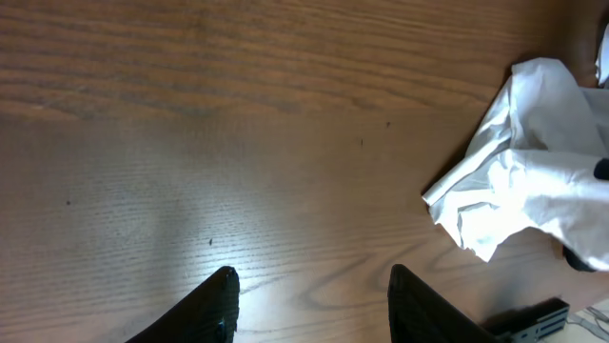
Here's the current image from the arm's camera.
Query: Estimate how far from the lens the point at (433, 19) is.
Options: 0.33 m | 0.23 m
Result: 0.33 m
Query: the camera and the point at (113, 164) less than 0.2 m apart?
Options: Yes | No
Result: No
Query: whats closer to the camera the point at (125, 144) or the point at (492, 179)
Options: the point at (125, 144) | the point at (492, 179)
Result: the point at (125, 144)
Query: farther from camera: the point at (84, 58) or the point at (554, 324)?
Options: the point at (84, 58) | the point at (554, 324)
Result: the point at (554, 324)
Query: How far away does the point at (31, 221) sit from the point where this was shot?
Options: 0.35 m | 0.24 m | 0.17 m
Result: 0.24 m
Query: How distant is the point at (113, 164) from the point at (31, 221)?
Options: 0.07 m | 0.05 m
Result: 0.07 m
